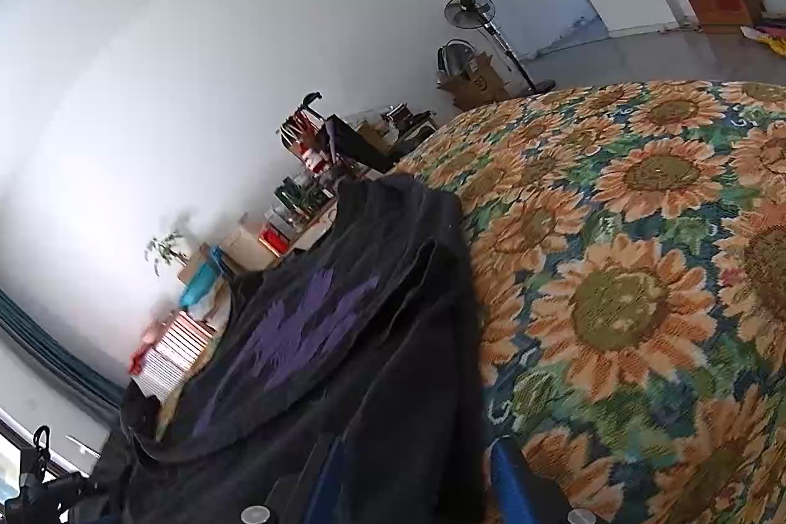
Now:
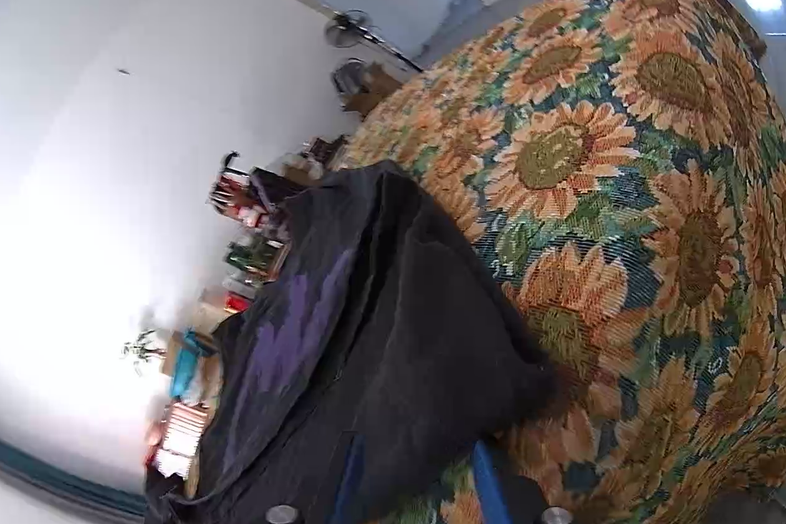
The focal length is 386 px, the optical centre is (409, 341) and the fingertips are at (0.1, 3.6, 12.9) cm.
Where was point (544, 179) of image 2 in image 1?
[597, 333]
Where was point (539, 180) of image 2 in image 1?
[591, 331]
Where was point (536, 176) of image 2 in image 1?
[591, 324]
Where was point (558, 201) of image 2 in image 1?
[599, 373]
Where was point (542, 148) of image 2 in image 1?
[611, 288]
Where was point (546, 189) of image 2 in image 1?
[594, 349]
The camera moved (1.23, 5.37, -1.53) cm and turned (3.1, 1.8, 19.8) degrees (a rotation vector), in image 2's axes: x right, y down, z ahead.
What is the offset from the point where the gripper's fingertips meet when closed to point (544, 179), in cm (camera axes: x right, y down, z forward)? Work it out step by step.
Match in image 1: (597, 333)
Lens distortion: too large to triangulate
Depth by eye ~ 17.0 cm
Right of the camera ~ 6.6 cm
Down from the camera ~ -8.0 cm
Offset = (right, down, depth) - fingertips = (6.6, -8.0, 17.0) - (0.1, 3.6, 12.9) = (6.5, -11.6, 4.1) cm
If I closed now, would that point be between the fingertips? no
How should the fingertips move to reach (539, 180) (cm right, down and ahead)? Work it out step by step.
Match in image 1: (591, 331)
Lens distortion: too large to triangulate
Depth by eye ~ 17.3 cm
Right of the camera ~ 6.5 cm
Down from the camera ~ -8.0 cm
Offset = (right, down, depth) - fingertips = (6.5, -8.0, 17.3) - (0.1, 3.6, 12.9) = (6.4, -11.6, 4.4) cm
If I closed now, would that point be between the fingertips? no
